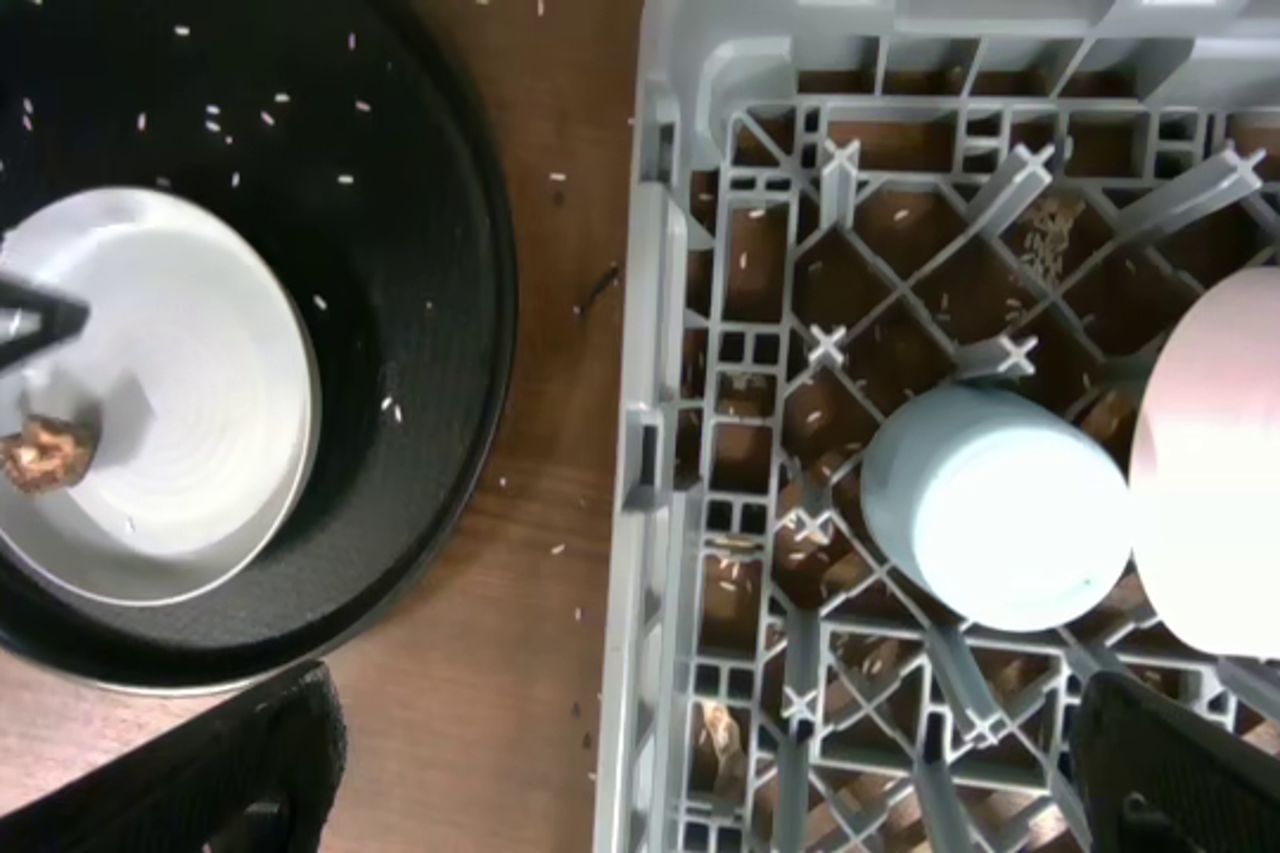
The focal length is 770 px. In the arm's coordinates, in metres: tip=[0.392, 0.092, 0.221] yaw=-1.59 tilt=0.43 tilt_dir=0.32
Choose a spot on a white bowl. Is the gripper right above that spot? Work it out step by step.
White bowl: at (207, 403)
Spot straight below the gripper: (781, 501)
Gap right in the image ≈ -0.269 m
Gap up in the image ≈ 0.037 m
Image right, in the arm's axes = (cos(yaw), sin(yaw)) = (cos(-1.59), sin(-1.59)) = (-0.019, -1.000)
Image up, in the arm's axes = (-sin(yaw), cos(yaw)) = (1.000, -0.019)
Move = gap right · image right + gap up · image up = -0.269 · (-0.019, -1.000) + 0.037 · (1.000, -0.019) = (0.042, 0.268) m
Target = tip + move = (0.392, 0.092) + (0.042, 0.268) = (0.434, 0.360) m
Length of the move = √(0.042² + 0.268²) = 0.271 m
Lined up (within 0.02 m)? 0.271 ≥ 0.02, so no
